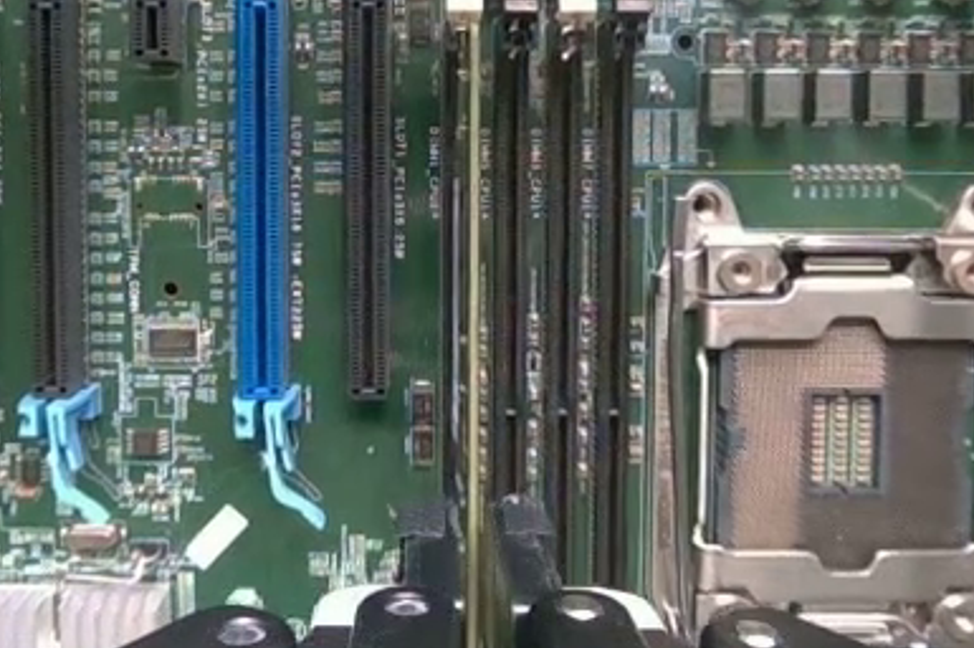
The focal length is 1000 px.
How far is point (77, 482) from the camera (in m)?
0.202
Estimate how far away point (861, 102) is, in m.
0.194
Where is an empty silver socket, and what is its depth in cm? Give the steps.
Position in the image: (848, 411)
Endpoints: (842, 234), (842, 611)
Apparent size = 611 − 234 = 377 px
Real size ≈ 7.6 cm
Depth = focal length × real size ÷ apparent size = 1000 × 7.6 ÷ 377 = 20.2 cm
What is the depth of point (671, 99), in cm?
19.8
